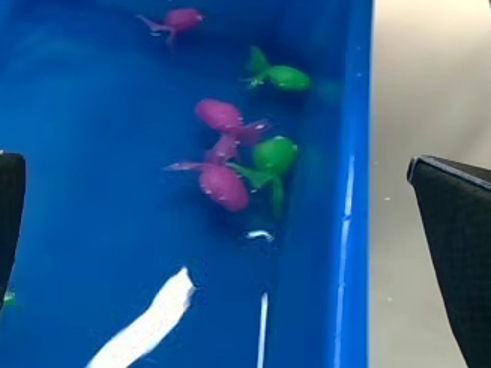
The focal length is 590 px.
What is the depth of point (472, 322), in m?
0.079
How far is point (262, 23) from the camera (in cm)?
33.3
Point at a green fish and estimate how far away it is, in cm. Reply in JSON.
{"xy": [286, 77], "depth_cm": 31.8}
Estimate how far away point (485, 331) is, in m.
0.076
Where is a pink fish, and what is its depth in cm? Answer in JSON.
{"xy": [222, 185], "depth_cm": 24.2}
